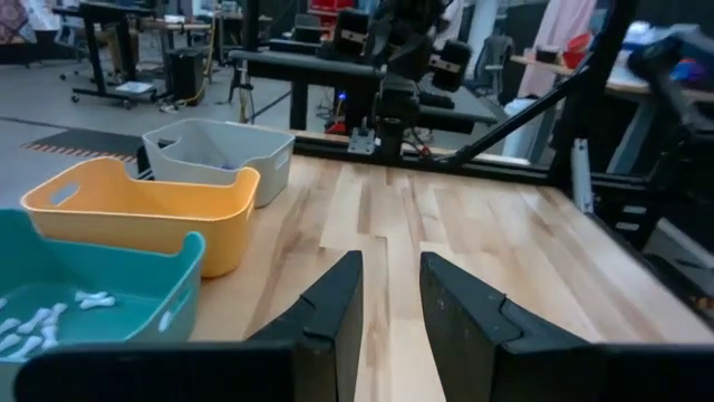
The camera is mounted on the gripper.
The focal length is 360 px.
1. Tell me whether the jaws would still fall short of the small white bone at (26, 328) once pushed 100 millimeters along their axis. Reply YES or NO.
YES
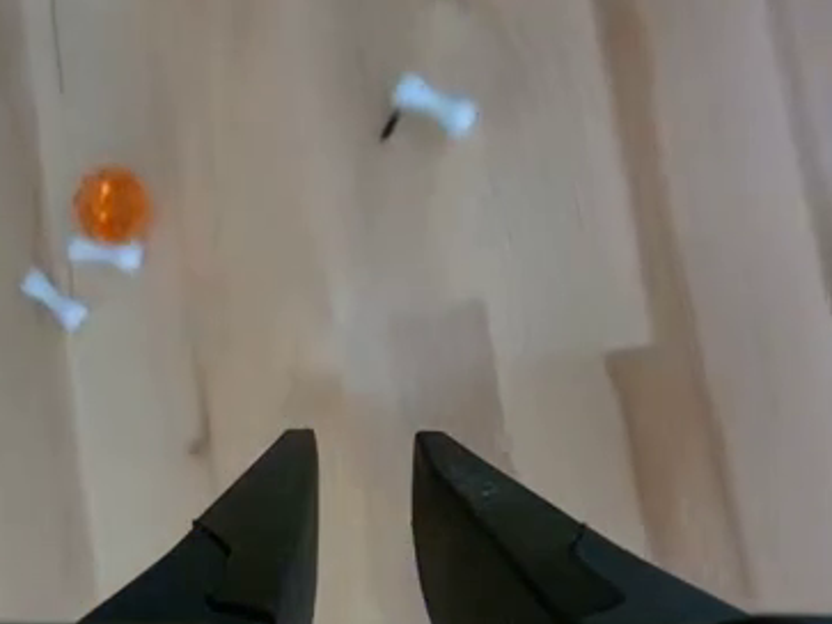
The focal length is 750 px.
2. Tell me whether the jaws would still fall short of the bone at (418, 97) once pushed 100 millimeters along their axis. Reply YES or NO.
YES
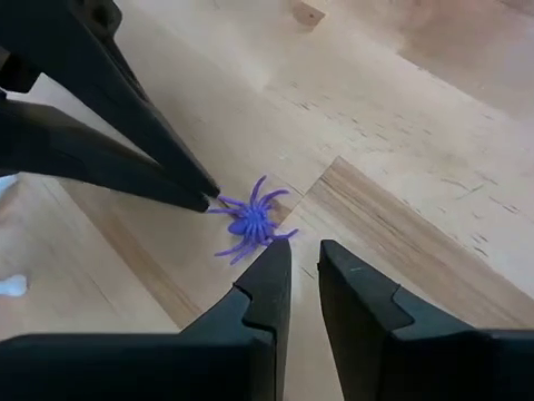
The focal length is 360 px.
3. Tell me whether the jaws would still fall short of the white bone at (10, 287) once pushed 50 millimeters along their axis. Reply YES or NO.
NO
